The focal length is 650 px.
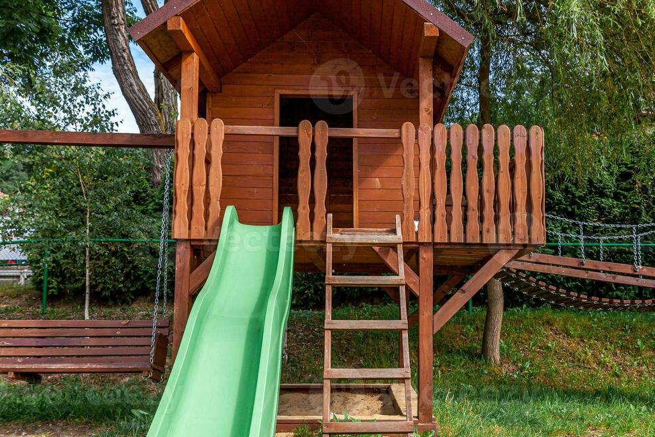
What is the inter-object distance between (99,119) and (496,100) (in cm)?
983

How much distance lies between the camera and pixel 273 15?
26.5 feet

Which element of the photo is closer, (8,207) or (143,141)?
(143,141)

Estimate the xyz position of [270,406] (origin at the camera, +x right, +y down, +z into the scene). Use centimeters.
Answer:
(-36, 120, 411)

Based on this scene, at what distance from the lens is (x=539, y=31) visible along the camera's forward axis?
1083cm

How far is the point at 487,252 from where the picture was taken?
6.85 metres

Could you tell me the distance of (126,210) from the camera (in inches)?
530

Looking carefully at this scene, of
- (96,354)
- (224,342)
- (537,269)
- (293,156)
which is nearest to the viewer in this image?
(224,342)

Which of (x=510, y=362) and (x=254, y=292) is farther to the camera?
(x=510, y=362)

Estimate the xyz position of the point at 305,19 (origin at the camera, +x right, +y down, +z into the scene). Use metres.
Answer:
(-0.27, -2.59, 8.75)

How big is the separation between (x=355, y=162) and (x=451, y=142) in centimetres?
204

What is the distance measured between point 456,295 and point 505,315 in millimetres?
7308

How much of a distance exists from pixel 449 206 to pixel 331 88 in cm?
268

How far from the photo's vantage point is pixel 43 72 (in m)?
17.8

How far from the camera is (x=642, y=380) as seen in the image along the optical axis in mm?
10888

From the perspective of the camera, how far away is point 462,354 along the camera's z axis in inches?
473

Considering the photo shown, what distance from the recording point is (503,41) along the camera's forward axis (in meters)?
11.4

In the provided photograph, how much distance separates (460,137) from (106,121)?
41.1 ft

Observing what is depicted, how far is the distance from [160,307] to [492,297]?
300 inches

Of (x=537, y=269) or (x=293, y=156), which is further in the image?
(x=293, y=156)

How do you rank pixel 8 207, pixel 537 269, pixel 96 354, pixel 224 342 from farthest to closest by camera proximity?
pixel 8 207
pixel 537 269
pixel 96 354
pixel 224 342

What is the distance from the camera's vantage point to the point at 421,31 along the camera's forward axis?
6.84 m

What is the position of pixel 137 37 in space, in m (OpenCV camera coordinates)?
(-1.83, -1.74, 6.62)
